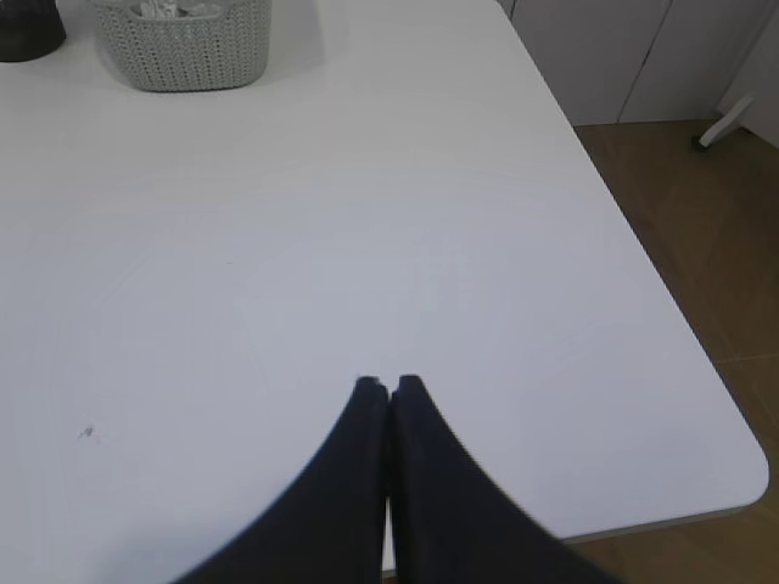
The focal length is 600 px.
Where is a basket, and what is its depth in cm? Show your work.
Position in the image: (217, 51)
Opposite edges: (105, 45), (268, 45)
Size in the image = 268 - 105 = 163 px
Physical size: about 13.3 cm
Distance = focal length * physical size / size in the image = 600 * 13.3 / 163 = 49.0 cm
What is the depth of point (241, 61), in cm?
52.8
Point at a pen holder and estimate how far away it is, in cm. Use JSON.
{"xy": [31, 23], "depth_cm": 53.9}
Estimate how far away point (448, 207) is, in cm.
46.9
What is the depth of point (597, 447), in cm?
35.2
